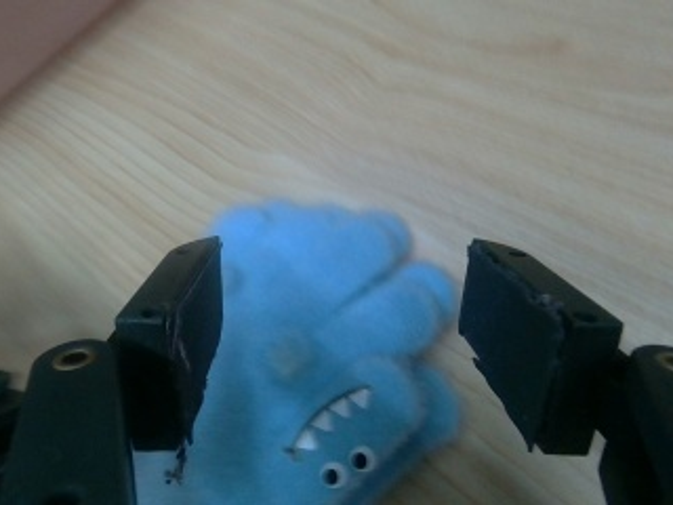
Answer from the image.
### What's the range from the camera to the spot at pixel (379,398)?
About 0.108 metres from the camera.

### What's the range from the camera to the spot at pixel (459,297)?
About 0.137 metres from the camera.

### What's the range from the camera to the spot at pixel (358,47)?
About 0.195 metres from the camera.

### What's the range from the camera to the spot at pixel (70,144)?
About 0.201 metres from the camera.

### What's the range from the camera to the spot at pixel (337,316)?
About 0.131 metres from the camera.

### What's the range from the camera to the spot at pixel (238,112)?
About 0.190 metres from the camera.

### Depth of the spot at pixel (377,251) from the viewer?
0.140 metres or so.

